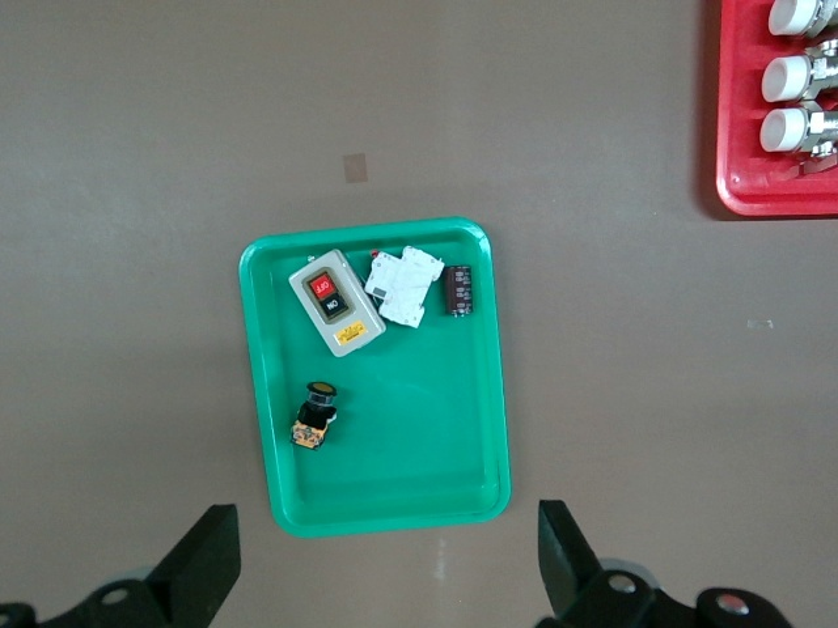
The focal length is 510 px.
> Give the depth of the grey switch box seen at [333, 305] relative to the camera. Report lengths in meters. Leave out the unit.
0.503
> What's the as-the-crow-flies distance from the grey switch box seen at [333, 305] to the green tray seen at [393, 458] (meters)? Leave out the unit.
0.193
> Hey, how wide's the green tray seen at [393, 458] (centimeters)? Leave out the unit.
26.2
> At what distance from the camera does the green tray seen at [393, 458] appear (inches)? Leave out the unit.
22.6
